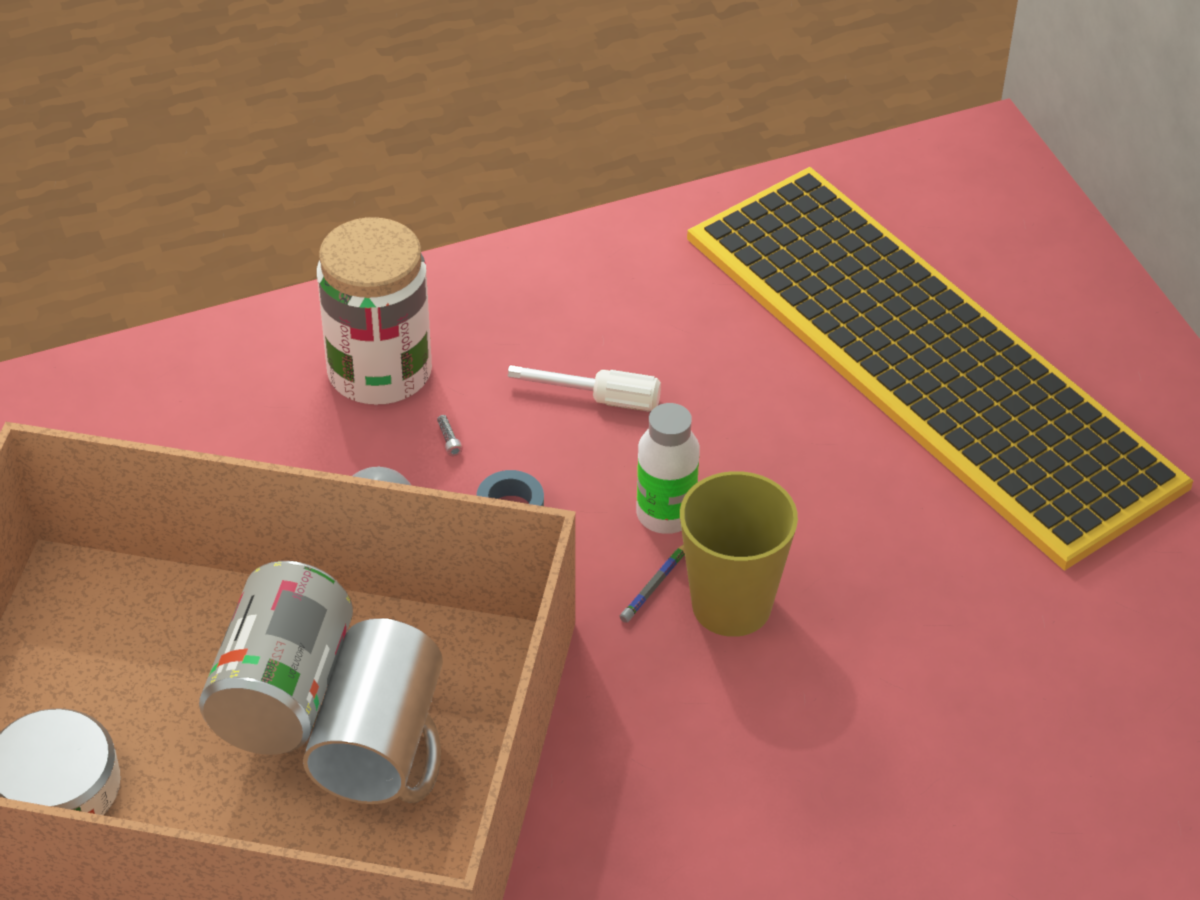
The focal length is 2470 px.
the mug at column 377, row 716 range from camera: 1.56 m
depth to point column 305, row 621: 1.59 m
depth of the jar at column 374, row 310: 1.79 m
the bolt at column 449, row 437 camera distance: 1.84 m
